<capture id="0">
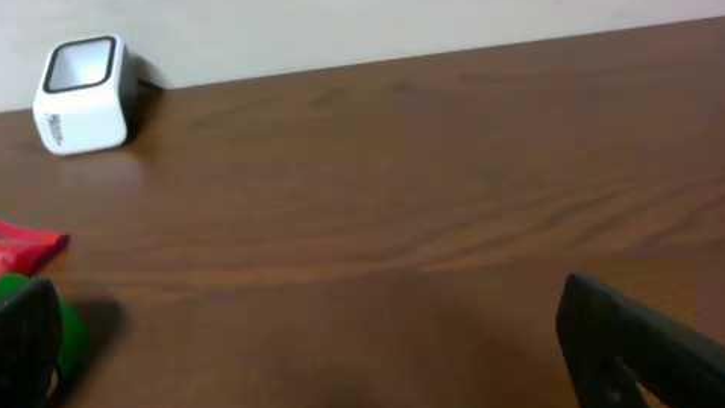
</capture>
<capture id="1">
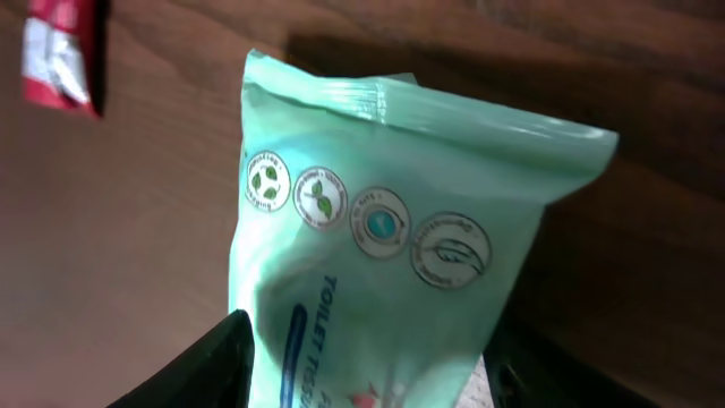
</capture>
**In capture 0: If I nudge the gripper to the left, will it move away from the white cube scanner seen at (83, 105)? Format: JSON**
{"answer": false}

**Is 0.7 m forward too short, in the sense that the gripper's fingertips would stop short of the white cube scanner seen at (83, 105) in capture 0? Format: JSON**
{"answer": false}

